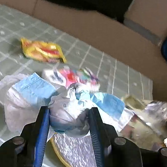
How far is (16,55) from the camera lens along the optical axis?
0.297 meters

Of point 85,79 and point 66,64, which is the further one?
point 66,64

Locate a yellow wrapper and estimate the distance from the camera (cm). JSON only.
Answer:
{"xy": [42, 50], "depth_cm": 31.5}

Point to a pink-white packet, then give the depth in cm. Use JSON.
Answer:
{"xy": [73, 76], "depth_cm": 29.1}

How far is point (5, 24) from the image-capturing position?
0.367 m

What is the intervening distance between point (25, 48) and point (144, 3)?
367 mm

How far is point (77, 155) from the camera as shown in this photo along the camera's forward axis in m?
0.201

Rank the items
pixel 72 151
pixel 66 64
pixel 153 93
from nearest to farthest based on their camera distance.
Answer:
pixel 72 151
pixel 66 64
pixel 153 93

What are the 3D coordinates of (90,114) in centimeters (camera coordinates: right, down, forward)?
(0.5, 2.3, 11.5)

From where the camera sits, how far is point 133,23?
1.485ft

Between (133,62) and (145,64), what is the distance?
4.3 centimetres

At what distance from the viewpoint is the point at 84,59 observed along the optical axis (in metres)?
0.417

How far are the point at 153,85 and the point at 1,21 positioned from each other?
1.812 ft

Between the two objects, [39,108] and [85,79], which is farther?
[85,79]

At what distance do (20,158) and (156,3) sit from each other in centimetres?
50.0

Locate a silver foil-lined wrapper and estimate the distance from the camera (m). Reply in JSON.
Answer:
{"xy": [78, 152], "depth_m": 0.205}

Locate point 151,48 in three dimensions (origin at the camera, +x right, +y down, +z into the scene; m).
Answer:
(0.229, -0.111, 0.476)

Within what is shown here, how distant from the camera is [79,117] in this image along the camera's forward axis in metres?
0.116

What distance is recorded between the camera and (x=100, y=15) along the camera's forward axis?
45.3cm

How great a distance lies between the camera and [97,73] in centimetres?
39.3
